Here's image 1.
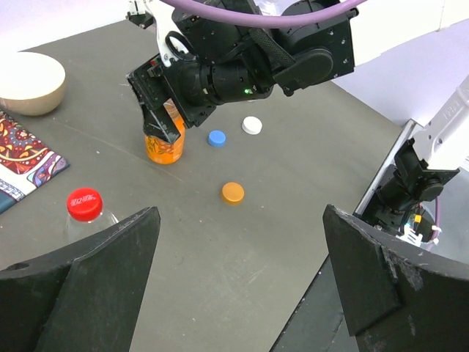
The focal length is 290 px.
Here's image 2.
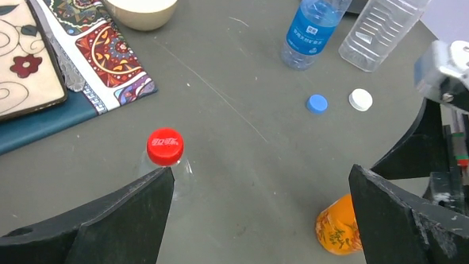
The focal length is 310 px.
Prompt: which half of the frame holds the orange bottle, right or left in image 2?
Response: right

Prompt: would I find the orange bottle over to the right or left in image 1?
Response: left

